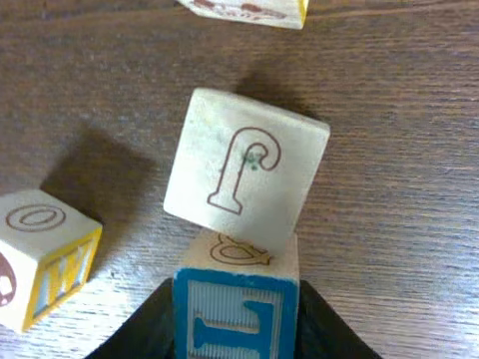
Q: Estimate the square-set tan block located at (251, 145)'s real width, not how big it looks in the image. Tell me briefly.
A: About 3.0 cm across.
Q: How far away does the square-set tan block located at (251, 145) sit from the point where this was shot? Tell me briefly.
A: The camera is 6.8 cm from the square-set tan block located at (251, 145).
Q: distance camera the blue-faced cube located at (236, 284)
Tell me briefly.
A: Depth: 7.0 cm.
